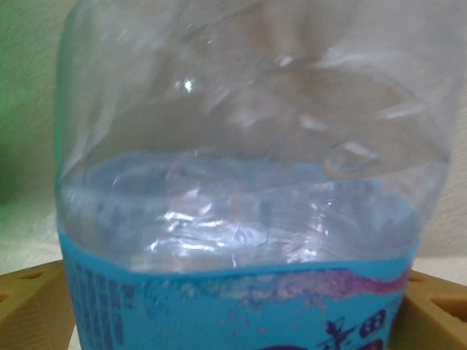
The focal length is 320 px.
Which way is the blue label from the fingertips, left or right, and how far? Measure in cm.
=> right: 1.5 centimetres
